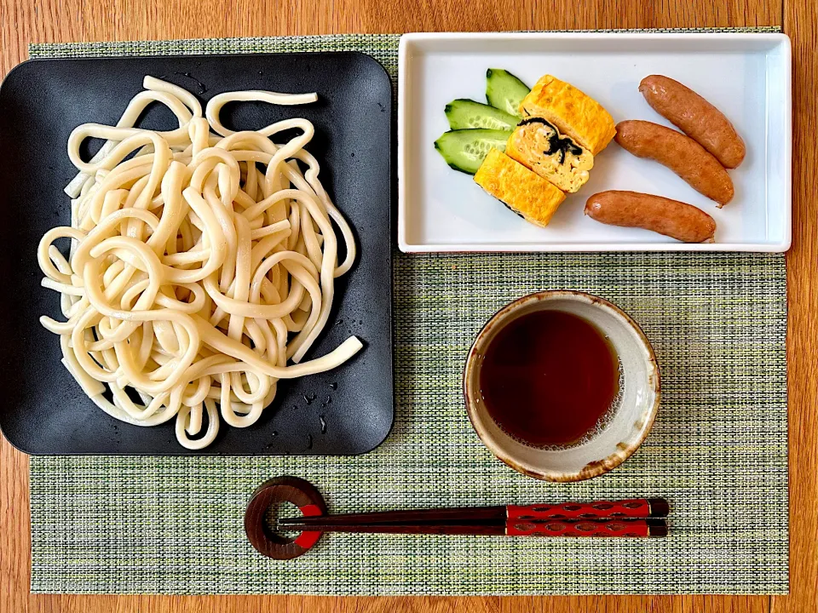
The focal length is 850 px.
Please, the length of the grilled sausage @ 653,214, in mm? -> 73 millimeters
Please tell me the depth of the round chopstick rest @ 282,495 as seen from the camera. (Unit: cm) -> 50.1 centimeters
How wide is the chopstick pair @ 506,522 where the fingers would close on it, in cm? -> 1.8 centimeters
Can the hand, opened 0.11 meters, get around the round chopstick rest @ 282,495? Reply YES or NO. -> YES
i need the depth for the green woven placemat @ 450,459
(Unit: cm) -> 50.7 centimeters
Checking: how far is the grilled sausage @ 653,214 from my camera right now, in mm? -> 475 millimeters
